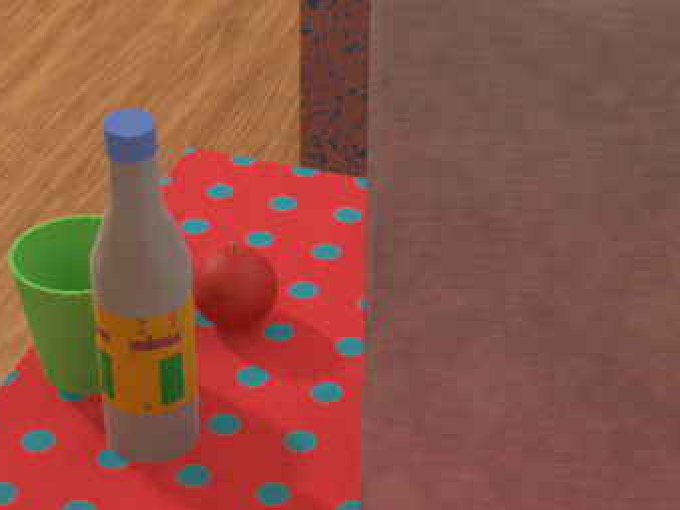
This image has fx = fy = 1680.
[request] Roughly how far is the surface at column 29, row 73 from the bottle at column 143, row 304 in the actual scene?
[reply] 190.1 centimetres
[request] the depth at the surface at column 1, row 352?
[reply] 219.8 centimetres
[request] How far off is the bottle at column 143, row 304 from whoever took this picture?
[reply] 99.8 centimetres
[request] Measure the straight-line distance from the surface at column 159, row 328 to the surface at column 428, row 476.
[reply] 22.0 centimetres
[request] How far would I have to move to get from the surface at column 219, row 318 to the surface at column 1, row 352 in a straight line?
[reply] 110.0 centimetres
[request] What distance is there between the surface at column 121, row 452 and the surface at column 610, row 450?
[reply] 35.4 centimetres
[request] Could you figure out which of the surface at column 121, row 452 and the surface at column 29, row 73 is farther away?
[reply] the surface at column 29, row 73
[request] What's the range from the camera to the surface at column 219, row 318?
[reply] 116.2 centimetres
